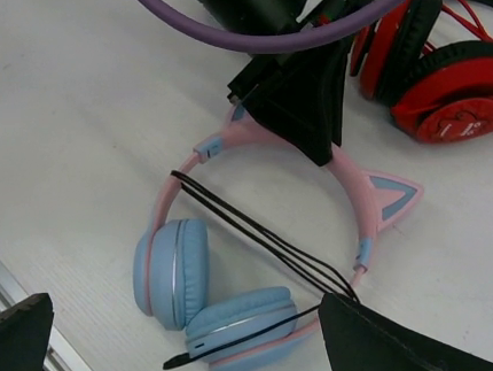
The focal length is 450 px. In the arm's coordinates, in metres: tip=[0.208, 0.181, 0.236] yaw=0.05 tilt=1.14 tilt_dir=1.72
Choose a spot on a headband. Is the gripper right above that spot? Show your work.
Headband: pixel (381, 196)
Going straight down, the gripper lands at: (239, 327)
Offset right in the image ≈ 0.112 m
Offset up in the image ≈ 0.101 m
Image right, in the arm's axes = (cos(yaw), sin(yaw)) = (cos(0.05), sin(0.05)) = (0.999, 0.050)
Image up, in the arm's axes = (-sin(yaw), cos(yaw)) = (-0.050, 0.999)
Move = offset right · image right + offset up · image up = 0.112 · (0.999, 0.050) + 0.101 · (-0.050, 0.999) = (0.107, 0.106) m
Target = tip + move = (0.208, 0.181) + (0.107, 0.106) = (0.315, 0.287) m
Length of the move = √(0.107² + 0.106²) = 0.151 m
Lined up (within 0.02 m)? 0.151 ≥ 0.02, so no
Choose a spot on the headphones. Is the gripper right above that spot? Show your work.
Headphones: pixel (444, 93)
Going straight down, the gripper lands at: (239, 327)
Offset right in the image ≈ 0.157 m
Offset up in the image ≈ 0.164 m
Image right, in the arm's axes = (cos(yaw), sin(yaw)) = (cos(0.05), sin(0.05)) = (0.999, 0.050)
Image up, in the arm's axes = (-sin(yaw), cos(yaw)) = (-0.050, 0.999)
Move = offset right · image right + offset up · image up = 0.157 · (0.999, 0.050) + 0.164 · (-0.050, 0.999) = (0.149, 0.172) m
Target = tip + move = (0.208, 0.181) + (0.149, 0.172) = (0.357, 0.353) m
Length of the move = √(0.149² + 0.172²) = 0.228 m
Lined up (within 0.02 m)? 0.228 ≥ 0.02, so no
